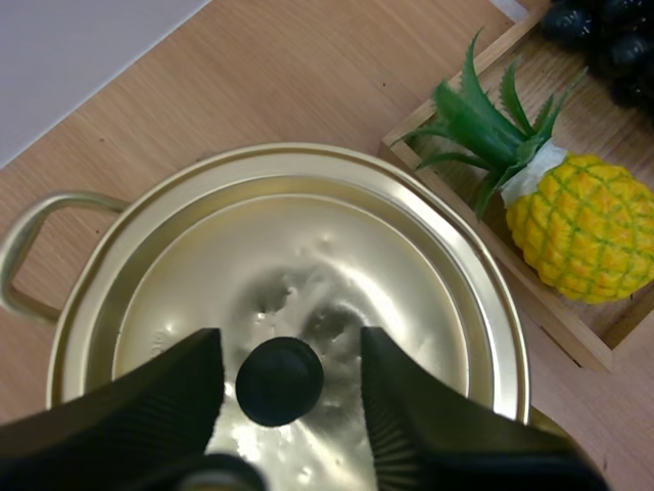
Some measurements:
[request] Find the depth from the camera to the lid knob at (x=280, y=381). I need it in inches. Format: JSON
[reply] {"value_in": 4.6}
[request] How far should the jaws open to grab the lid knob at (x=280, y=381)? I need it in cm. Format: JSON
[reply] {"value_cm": 2.7}
